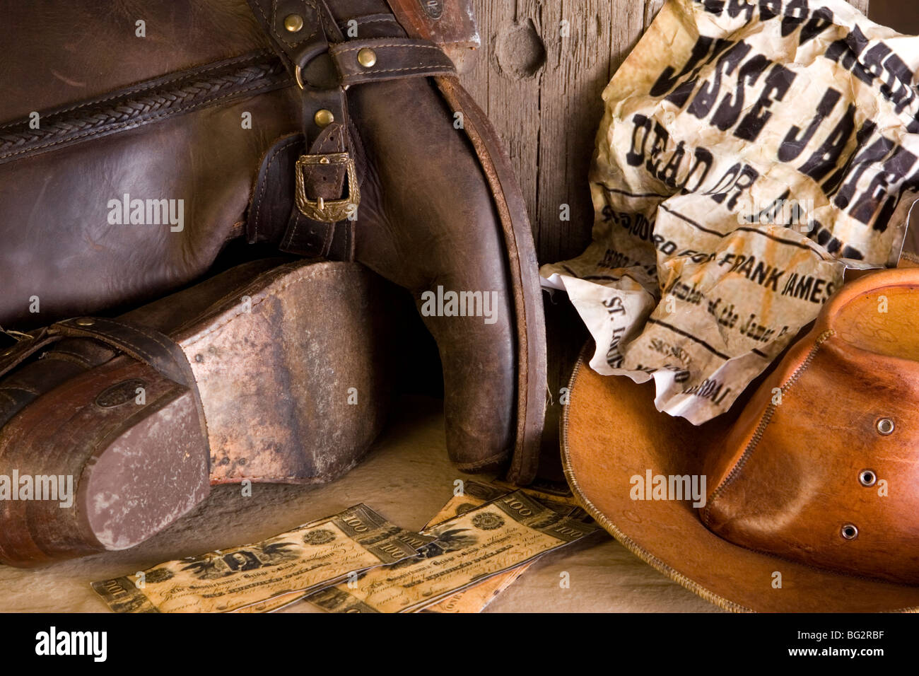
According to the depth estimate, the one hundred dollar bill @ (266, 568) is 0.68 m from the camera.
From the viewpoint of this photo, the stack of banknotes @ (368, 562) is 0.68 m away.
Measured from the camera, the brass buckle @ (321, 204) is 0.72 m away.
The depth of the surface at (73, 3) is 0.72 m.
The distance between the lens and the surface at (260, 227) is 0.75 m.
